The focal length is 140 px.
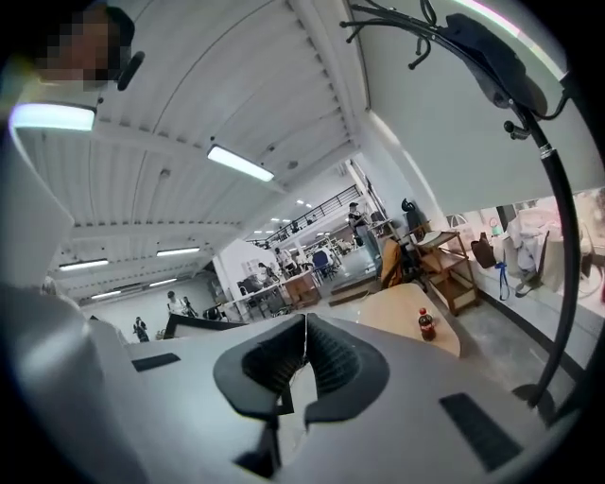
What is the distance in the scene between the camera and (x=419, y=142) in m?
1.105

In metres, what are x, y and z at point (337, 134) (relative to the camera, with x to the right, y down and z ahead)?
(0.628, -2.194, 2.409)

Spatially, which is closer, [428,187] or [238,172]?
[428,187]

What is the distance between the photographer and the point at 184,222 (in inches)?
108.72

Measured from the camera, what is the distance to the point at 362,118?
1666mm

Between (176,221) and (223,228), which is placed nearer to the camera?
(176,221)

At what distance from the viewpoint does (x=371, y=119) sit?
63.10 inches

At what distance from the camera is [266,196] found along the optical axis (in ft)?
11.510

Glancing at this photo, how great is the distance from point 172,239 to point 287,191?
11.088 ft

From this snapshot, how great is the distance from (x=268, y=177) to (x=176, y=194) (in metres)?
1.710

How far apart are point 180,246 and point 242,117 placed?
3830mm

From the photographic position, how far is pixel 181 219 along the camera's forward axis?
262.8 centimetres

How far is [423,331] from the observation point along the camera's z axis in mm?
463

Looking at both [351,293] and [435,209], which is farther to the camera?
[351,293]

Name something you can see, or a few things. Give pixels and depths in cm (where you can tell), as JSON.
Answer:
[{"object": "coat stand", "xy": [565, 210]}, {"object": "bottle", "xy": [425, 324], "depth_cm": 45.2}]

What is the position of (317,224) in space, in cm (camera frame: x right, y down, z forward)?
(46.1, -80.1, 556.6)

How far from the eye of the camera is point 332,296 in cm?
291.1

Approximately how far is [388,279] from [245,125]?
2.540 meters
